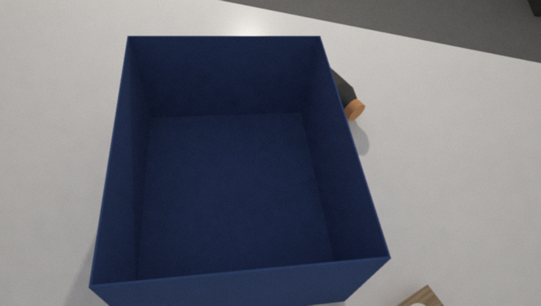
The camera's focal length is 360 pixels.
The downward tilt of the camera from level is 54°.
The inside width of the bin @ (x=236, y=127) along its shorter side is 21.2 centimetres.
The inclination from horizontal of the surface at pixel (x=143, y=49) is 90°.
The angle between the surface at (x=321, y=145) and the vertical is 0°.
